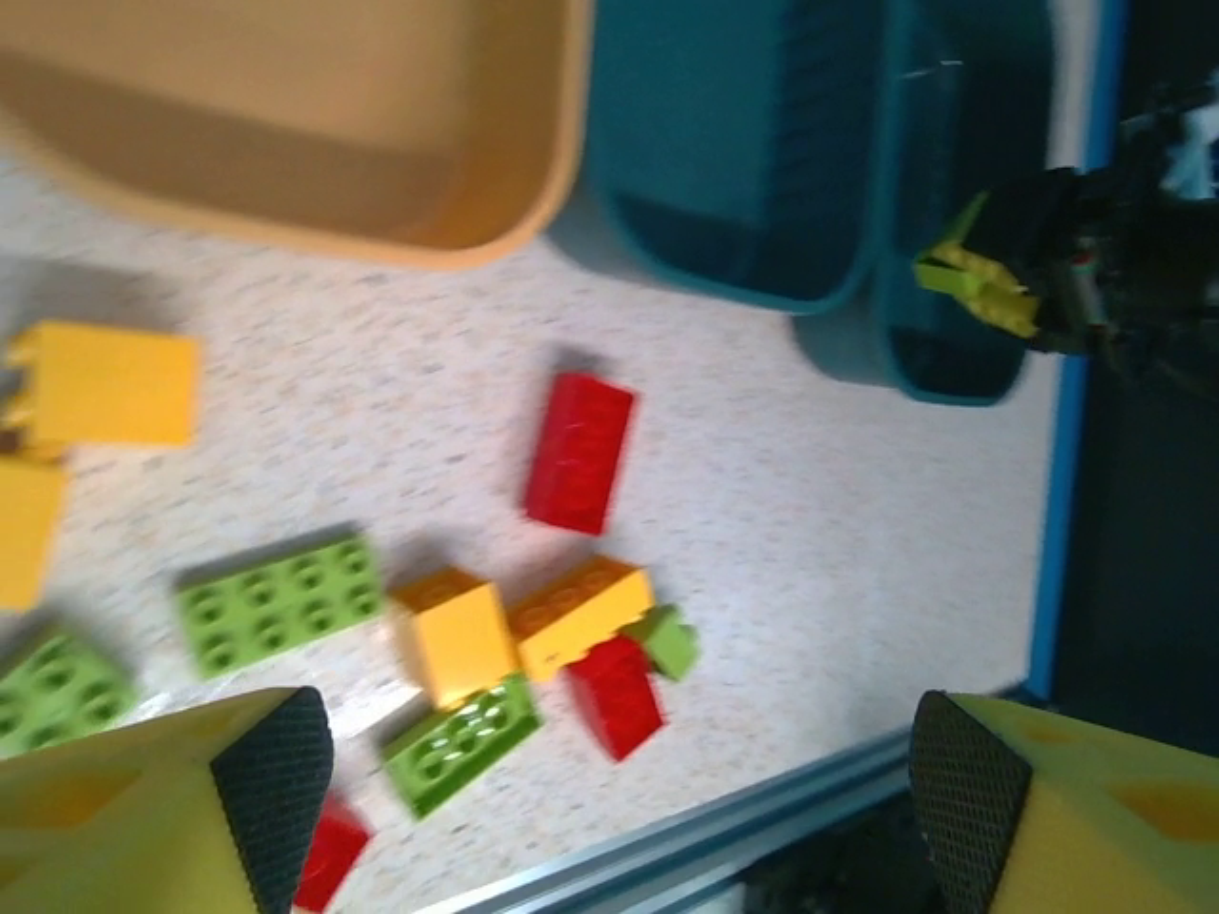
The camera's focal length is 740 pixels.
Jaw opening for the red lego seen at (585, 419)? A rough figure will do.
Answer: 3 cm
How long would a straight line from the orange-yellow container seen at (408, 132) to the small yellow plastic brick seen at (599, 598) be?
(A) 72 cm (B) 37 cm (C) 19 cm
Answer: (C) 19 cm
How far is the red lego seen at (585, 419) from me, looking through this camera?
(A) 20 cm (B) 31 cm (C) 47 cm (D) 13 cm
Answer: (B) 31 cm
